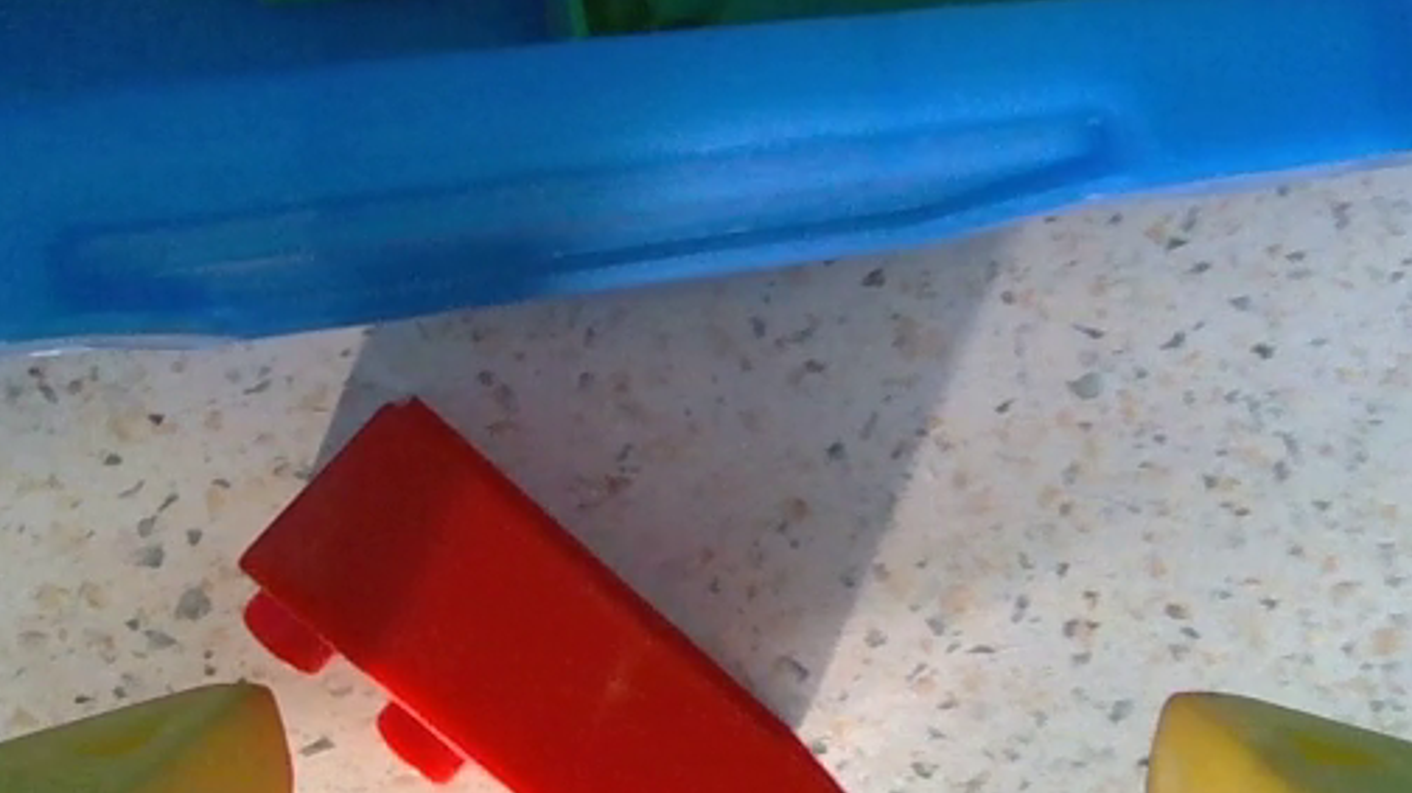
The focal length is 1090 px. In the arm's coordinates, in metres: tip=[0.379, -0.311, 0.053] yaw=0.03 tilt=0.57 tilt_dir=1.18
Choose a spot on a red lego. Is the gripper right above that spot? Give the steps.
Red lego: at (561, 729)
Going straight down, the gripper lands at: (672, 694)
Error right in the image ≈ -0.011 m
Error up in the image ≈ -0.003 m
Image right, in the arm's axes = (cos(yaw), sin(yaw)) = (cos(0.03), sin(0.03)) = (1.000, 0.030)
Image up, in the arm's axes = (-sin(yaw), cos(yaw)) = (-0.030, 1.000)
Move = error right · image right + error up · image up = -0.011 · (1.000, 0.030) + (-0.003) · (-0.030, 1.000) = (-0.011, -0.003) m
Target = tip + move = (0.379, -0.311) + (-0.011, -0.003) = (0.368, -0.314) m
Length of the move = √((-0.011)² + (-0.003)²) = 0.011 m
Lined up (within 0.02 m)? 0.011 < 0.02, so yes
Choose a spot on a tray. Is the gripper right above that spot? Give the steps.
Tray: at (642, 180)
Going straight down, the gripper lands at: (672, 694)
Error right in the image ≈ -0.010 m
Error up in the image ≈ 0.045 m
Image right, in the arm's axes = (cos(yaw), sin(yaw)) = (cos(0.03), sin(0.03)) = (1.000, 0.030)
Image up, in the arm's axes = (-sin(yaw), cos(yaw)) = (-0.030, 1.000)
Move = error right · image right + error up · image up = -0.010 · (1.000, 0.030) + 0.045 · (-0.030, 1.000) = (-0.011, 0.045) m
Target = tip + move = (0.379, -0.311) + (-0.011, 0.045) = (0.368, -0.266) m
Length of the move = √((-0.011)² + 0.045²) = 0.046 m
Lined up (within 0.02 m)? 0.046 ≥ 0.02, so no
